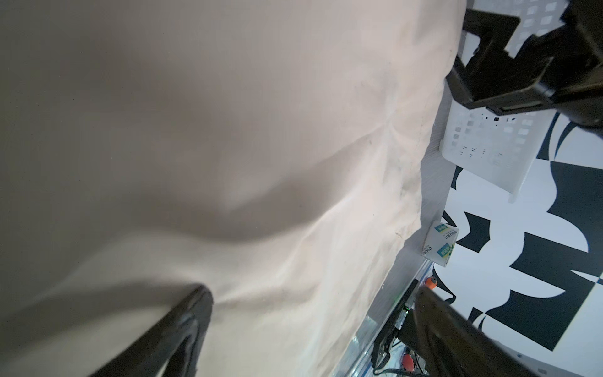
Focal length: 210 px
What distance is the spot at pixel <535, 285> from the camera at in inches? approximately 20.1 inches
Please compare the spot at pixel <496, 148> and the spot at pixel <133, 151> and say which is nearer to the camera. the spot at pixel <133, 151>
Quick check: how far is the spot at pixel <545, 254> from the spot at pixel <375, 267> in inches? approximately 21.1 inches
